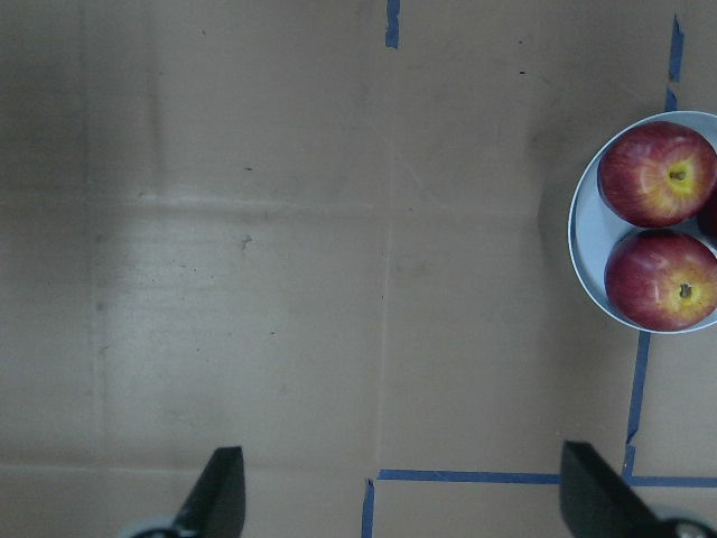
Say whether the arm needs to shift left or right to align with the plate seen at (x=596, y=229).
right

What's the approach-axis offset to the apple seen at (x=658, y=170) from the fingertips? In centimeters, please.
22.1 centimeters

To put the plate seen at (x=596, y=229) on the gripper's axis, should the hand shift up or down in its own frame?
up

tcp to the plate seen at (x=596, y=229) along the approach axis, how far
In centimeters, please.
28.4 centimeters

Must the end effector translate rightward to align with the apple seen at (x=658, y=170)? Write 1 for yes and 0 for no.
1

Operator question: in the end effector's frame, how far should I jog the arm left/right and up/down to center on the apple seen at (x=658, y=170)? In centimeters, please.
19.6 centimeters right, 10.6 centimeters up

